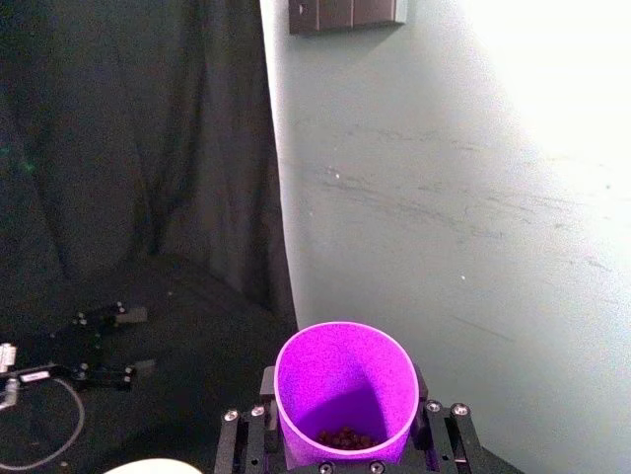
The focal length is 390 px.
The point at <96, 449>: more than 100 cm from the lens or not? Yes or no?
No
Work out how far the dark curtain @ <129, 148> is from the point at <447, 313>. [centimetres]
About 72.7 cm
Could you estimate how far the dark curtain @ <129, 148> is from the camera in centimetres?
About 79.9 cm
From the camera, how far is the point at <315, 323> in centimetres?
About 108.5 cm
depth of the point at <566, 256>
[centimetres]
About 58.5 cm
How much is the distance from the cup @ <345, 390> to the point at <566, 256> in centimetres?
About 56.1 cm
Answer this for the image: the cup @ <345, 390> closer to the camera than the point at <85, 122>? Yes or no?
Yes
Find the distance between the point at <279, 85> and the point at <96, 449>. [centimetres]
About 79.0 cm
